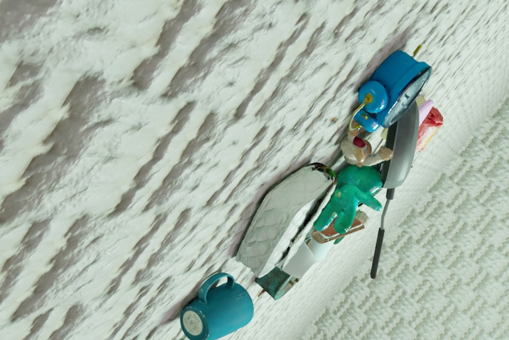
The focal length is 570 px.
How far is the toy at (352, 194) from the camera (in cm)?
100.3
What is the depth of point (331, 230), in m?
1.085
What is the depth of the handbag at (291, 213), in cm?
92.0
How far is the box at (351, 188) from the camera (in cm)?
110.8
